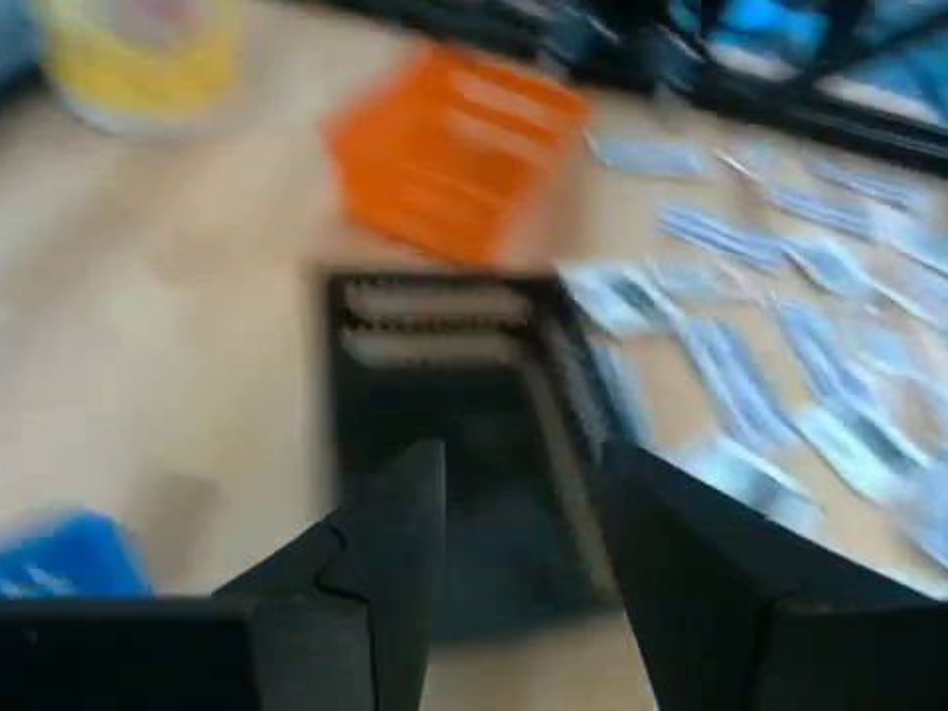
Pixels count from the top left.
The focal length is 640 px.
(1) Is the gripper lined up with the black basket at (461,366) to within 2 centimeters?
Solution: No.
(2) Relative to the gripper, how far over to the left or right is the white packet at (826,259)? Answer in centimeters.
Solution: 23.9 to the right
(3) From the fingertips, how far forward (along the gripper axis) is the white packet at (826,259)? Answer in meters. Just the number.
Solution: 0.347
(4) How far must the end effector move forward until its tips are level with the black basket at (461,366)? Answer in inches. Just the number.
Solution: 7.7
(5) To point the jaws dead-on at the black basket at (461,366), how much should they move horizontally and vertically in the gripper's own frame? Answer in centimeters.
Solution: 1.4 to the left and 5.3 down
